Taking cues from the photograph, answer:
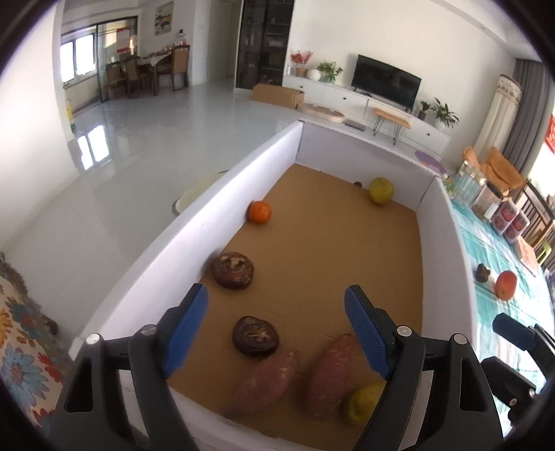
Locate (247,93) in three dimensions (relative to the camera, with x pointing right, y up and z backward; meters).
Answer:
(-0.409, 2.074, -2.761)

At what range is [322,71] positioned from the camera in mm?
2186

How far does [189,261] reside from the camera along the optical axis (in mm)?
189

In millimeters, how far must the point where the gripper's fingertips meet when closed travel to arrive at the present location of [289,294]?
108

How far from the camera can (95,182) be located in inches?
47.69

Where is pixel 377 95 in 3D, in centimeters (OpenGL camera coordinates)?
(130.7, 171.7, -210.9)

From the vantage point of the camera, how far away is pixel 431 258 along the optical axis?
10.10 inches

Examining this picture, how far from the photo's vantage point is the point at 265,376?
14.6cm

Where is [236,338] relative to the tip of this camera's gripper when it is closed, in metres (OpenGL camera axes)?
(-0.034, -0.063, -0.042)

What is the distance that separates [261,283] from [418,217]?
0.330 meters

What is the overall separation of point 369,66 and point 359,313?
298.3 cm

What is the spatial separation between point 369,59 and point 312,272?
2.908 m

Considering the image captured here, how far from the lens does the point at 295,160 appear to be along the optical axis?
427 mm

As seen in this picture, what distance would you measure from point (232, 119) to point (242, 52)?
1.414 m

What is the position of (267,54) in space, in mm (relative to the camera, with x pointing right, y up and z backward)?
(-95, 2426, -2235)

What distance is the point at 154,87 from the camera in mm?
2664

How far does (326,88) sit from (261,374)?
290.5cm

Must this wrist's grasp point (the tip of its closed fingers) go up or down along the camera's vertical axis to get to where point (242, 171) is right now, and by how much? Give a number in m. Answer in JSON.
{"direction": "up", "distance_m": 0.099}

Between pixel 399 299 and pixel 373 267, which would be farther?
pixel 373 267

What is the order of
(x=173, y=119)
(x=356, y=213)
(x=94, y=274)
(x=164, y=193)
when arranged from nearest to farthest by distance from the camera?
(x=356, y=213), (x=94, y=274), (x=164, y=193), (x=173, y=119)

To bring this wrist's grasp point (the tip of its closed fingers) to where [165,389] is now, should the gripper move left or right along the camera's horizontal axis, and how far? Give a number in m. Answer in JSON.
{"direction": "left", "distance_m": 0.031}

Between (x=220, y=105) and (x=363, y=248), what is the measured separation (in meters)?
2.789

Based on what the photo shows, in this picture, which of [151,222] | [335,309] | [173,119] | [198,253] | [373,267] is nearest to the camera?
[198,253]

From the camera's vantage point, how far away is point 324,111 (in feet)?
7.432

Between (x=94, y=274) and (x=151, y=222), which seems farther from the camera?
(x=151, y=222)

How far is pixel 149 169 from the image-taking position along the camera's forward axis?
137.1 cm

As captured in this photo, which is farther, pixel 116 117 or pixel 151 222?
pixel 116 117
